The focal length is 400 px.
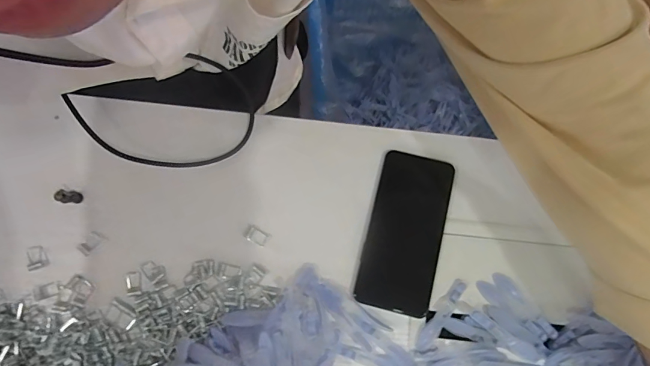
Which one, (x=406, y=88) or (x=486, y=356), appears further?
(x=406, y=88)

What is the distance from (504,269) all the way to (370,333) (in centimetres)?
15.1

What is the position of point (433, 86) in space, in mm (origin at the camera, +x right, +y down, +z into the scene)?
(309, -274, 1139)

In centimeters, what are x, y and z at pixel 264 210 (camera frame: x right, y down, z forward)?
(-6.4, 2.8, 42.0)

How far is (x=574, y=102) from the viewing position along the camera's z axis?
0.866 ft

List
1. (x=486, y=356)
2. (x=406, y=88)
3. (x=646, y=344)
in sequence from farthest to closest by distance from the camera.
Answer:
1. (x=406, y=88)
2. (x=486, y=356)
3. (x=646, y=344)

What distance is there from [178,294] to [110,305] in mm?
67

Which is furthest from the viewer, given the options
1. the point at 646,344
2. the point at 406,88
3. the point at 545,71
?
the point at 406,88

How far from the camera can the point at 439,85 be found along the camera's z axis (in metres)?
1.138

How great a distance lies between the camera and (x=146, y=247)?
16.01 inches

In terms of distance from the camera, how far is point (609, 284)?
1.004 ft

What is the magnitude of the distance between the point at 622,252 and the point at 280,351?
27.9cm

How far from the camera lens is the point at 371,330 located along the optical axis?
38.7 centimetres

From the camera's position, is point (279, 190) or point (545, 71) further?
point (279, 190)

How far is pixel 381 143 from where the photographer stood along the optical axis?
429 millimetres

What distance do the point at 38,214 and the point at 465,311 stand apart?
1.464 feet

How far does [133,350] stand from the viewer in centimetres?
38.0

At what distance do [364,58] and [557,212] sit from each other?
39.00 inches

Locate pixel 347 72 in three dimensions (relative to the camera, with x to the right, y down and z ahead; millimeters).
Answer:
(69, -339, 1225)

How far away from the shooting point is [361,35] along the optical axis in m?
1.032

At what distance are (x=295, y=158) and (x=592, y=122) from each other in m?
0.268

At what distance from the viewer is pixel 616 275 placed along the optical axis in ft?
0.964
